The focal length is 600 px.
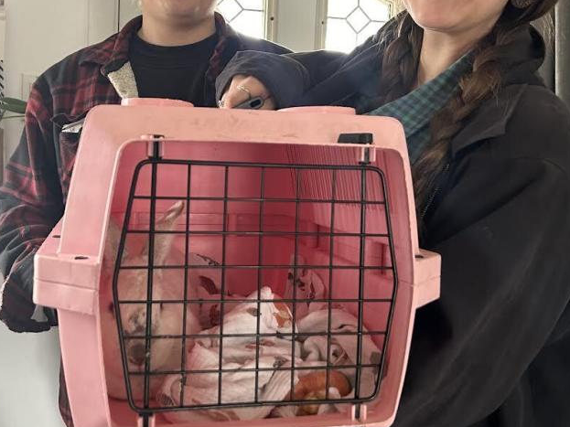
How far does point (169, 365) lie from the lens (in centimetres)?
60

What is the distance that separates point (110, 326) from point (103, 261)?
74 mm

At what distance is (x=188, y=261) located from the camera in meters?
0.59

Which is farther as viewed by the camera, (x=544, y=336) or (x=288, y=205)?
(x=288, y=205)

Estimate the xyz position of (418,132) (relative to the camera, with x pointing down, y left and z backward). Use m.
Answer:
(-0.10, -0.17, -0.78)

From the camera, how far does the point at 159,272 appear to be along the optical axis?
1.97 ft

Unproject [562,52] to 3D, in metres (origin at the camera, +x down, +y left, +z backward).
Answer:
(-0.47, -0.80, -1.78)

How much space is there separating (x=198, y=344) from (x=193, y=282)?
0.08 meters

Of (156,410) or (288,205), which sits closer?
(156,410)

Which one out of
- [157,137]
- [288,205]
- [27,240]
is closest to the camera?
[157,137]

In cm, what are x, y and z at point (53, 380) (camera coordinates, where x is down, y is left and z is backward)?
(54, 75, -196)

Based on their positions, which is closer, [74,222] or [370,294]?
[74,222]

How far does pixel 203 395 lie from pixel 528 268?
0.34 m

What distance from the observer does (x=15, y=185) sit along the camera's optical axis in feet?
4.31

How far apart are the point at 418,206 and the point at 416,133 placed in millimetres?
119

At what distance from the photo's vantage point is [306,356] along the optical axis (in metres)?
0.62

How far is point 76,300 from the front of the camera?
0.50m

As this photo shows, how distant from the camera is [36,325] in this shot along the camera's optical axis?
1157 millimetres

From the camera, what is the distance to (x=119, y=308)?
1.76 feet

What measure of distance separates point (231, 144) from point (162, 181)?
97mm

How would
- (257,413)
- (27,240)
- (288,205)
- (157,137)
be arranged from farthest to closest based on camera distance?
(27,240) → (288,205) → (257,413) → (157,137)

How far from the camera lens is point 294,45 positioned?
1.99m

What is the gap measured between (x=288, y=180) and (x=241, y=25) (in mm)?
1287
